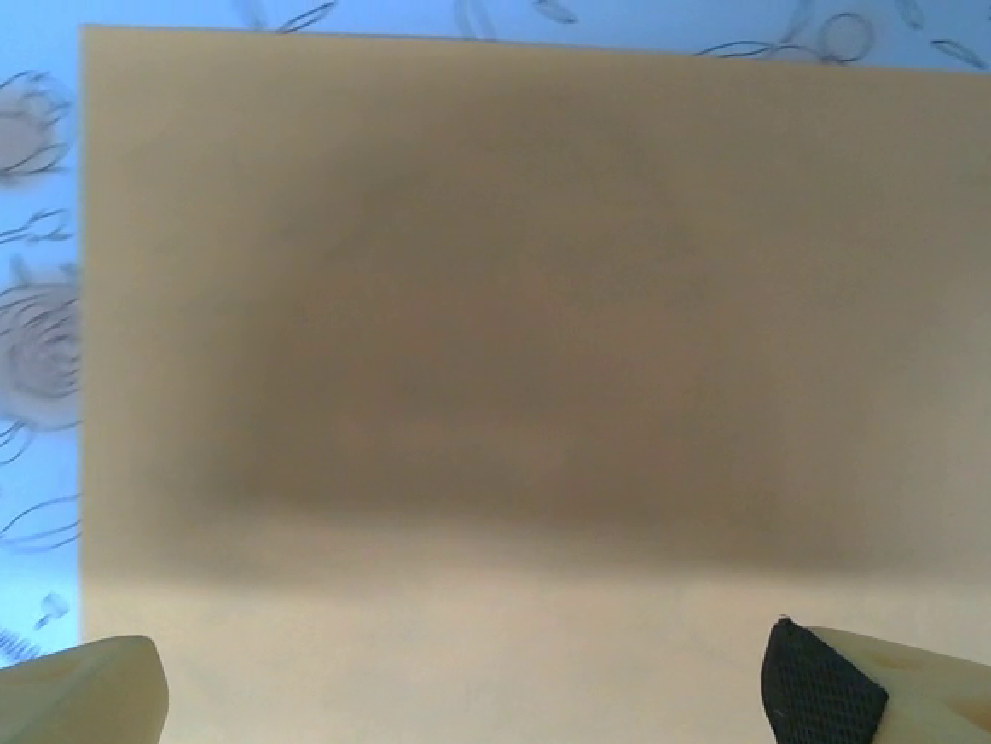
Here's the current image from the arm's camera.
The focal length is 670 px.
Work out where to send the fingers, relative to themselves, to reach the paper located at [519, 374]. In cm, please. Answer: You'd move 0.9 centimeters right, 2.7 centimeters up and 4.1 centimeters forward.
